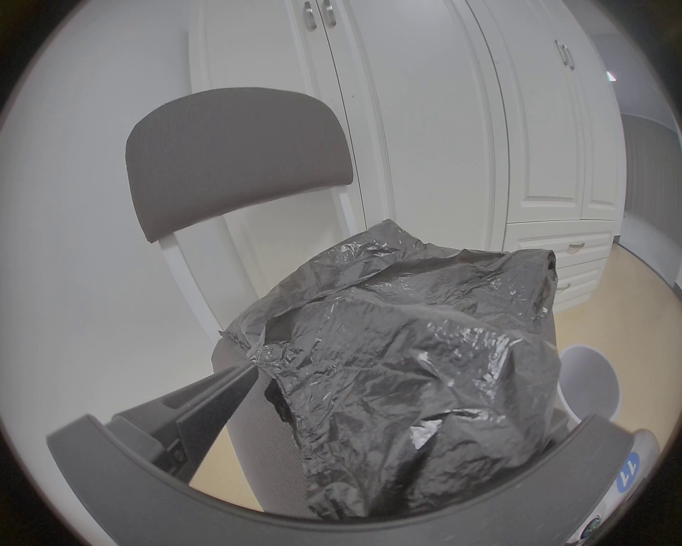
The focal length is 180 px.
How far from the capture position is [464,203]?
1.280ft

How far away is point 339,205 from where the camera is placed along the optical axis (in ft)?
1.284

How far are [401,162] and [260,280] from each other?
525 millimetres

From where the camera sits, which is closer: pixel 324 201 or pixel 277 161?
pixel 277 161

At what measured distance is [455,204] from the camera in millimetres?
396

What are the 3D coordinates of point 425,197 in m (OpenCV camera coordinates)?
(0.205, -0.186, 0.400)

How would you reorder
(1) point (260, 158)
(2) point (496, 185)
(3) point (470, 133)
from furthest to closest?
1. (2) point (496, 185)
2. (3) point (470, 133)
3. (1) point (260, 158)

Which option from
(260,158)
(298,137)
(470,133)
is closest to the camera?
(260,158)

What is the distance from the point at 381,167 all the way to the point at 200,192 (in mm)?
361

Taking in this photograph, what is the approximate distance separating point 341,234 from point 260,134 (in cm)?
29.5

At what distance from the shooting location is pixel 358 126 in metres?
0.338

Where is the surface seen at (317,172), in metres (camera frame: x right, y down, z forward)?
(-0.042, -0.183, 0.302)

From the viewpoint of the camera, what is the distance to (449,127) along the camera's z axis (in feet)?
1.011

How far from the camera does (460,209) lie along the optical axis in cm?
40.0

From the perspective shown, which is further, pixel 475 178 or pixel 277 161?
pixel 475 178

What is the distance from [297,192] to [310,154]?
7.4 cm

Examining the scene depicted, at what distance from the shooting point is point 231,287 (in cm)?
59.4

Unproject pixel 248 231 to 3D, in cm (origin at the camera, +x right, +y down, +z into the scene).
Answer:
(-26.9, -12.5, 49.3)

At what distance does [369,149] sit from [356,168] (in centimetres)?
5.3

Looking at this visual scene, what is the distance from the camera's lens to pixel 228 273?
57.5 cm

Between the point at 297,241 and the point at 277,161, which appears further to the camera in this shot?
the point at 297,241

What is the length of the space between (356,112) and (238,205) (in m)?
0.327

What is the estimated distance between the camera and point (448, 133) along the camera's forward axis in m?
0.315
